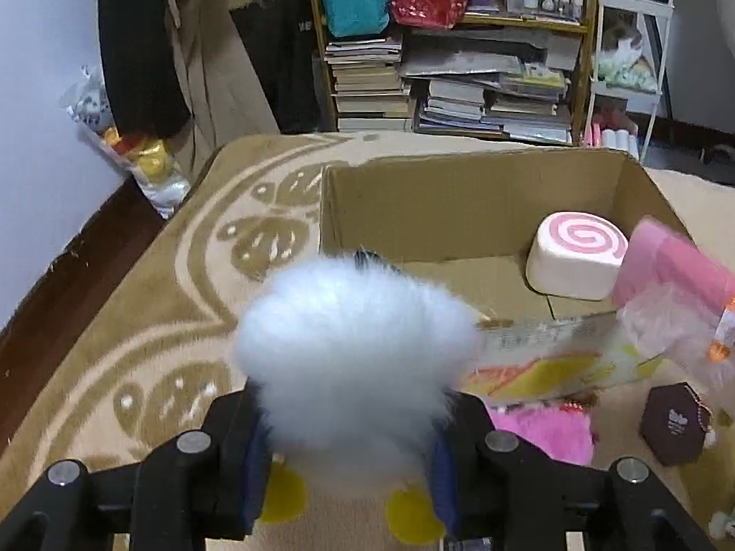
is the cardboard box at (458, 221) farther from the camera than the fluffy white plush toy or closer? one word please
Farther
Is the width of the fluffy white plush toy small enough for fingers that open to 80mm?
Yes
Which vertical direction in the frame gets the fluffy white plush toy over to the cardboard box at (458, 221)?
Up
